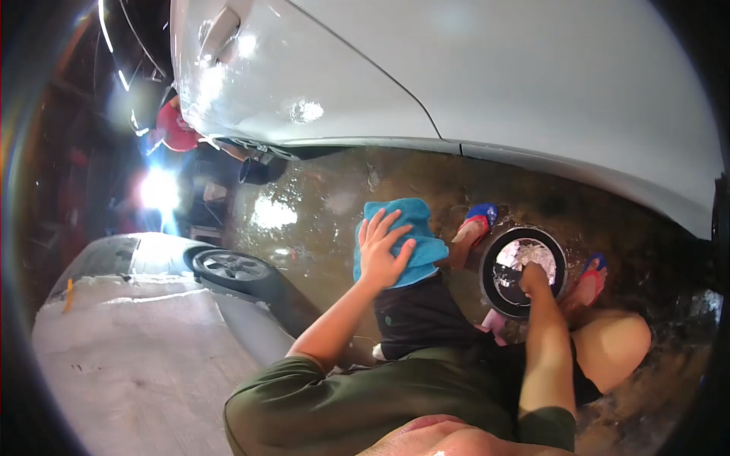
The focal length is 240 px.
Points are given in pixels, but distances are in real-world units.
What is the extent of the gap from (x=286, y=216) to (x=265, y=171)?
2.164 ft

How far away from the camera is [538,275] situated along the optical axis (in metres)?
0.453

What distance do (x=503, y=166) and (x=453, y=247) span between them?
0.376 m

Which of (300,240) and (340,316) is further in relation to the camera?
(300,240)

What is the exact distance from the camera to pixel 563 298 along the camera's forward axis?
57.9 centimetres

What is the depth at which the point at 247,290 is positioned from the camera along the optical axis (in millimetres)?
1237

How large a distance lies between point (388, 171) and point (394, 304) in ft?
2.576

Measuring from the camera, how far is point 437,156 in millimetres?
1002

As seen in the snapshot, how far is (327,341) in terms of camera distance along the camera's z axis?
0.406 meters

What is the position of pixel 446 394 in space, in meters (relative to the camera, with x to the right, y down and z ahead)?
(0.092, 0.205, 0.233)

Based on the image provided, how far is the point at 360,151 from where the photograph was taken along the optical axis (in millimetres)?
1256

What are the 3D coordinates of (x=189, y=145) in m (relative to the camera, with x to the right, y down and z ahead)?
(-1.562, -0.741, 1.432)

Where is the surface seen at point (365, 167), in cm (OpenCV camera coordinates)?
(-4.5, -34.9, 123.9)

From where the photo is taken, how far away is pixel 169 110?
3.433 ft

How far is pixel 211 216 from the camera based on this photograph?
2368 mm

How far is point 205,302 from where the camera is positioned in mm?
713

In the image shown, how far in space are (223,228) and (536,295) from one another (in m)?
2.936

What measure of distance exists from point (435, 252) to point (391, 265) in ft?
0.317

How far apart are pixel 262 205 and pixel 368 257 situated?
5.714 feet
